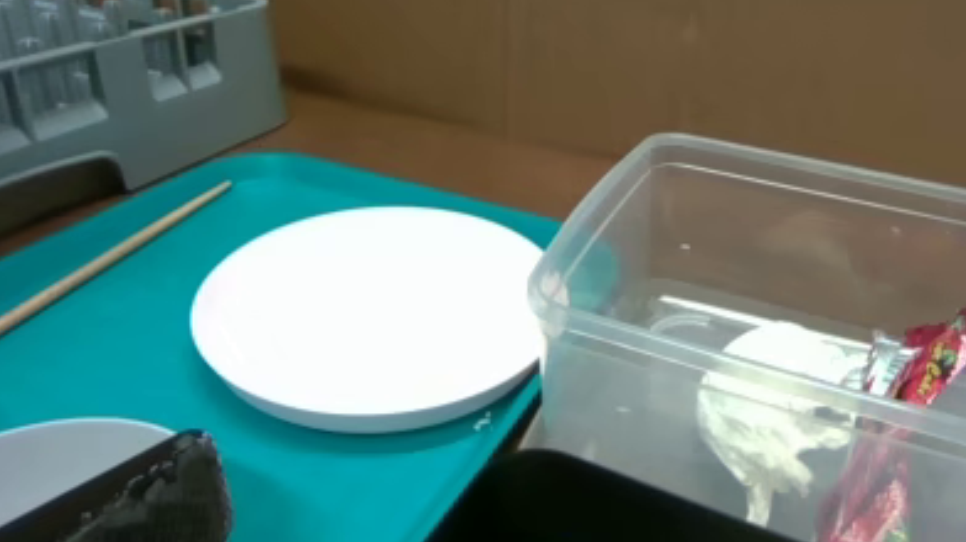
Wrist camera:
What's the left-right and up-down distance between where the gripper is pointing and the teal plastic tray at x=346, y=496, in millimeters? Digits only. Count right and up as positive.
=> -104, -174
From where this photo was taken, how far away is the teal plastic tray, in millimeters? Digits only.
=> 318
